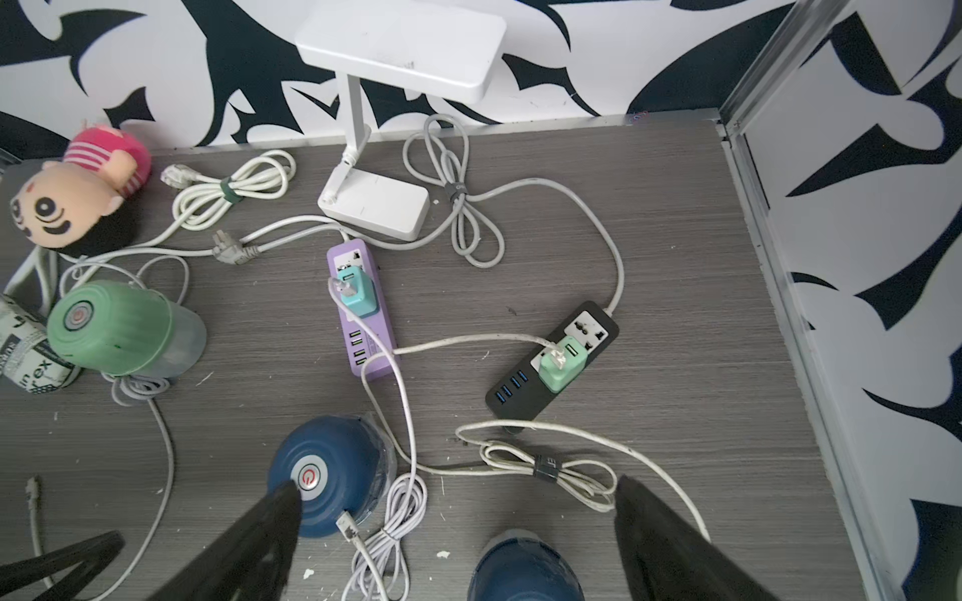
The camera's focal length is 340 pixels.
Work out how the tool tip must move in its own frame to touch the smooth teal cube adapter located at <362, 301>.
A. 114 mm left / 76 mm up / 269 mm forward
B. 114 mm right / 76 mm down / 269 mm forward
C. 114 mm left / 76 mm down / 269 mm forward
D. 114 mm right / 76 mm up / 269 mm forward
C. 114 mm left / 76 mm down / 269 mm forward

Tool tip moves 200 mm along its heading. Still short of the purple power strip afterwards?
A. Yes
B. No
A. Yes

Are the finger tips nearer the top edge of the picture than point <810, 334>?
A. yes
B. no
B. no

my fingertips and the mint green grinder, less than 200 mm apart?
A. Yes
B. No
B. No

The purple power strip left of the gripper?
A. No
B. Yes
B. Yes

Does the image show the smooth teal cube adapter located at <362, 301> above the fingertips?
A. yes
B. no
A. yes

